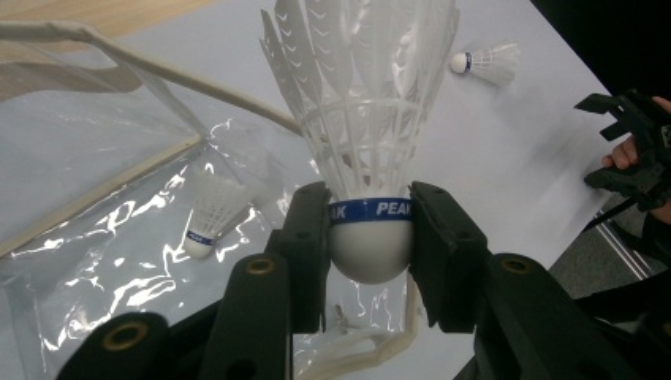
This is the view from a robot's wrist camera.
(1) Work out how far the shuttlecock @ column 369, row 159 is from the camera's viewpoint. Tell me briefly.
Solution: Maybe 9.1 cm.
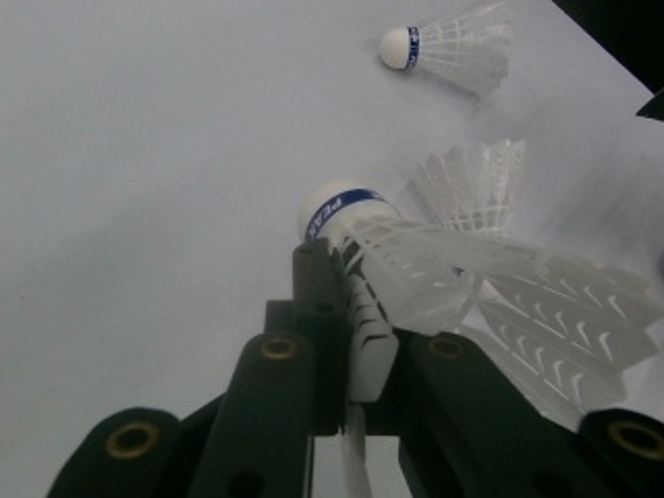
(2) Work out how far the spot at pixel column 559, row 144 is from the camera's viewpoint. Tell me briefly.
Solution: Maybe 35.2 cm.
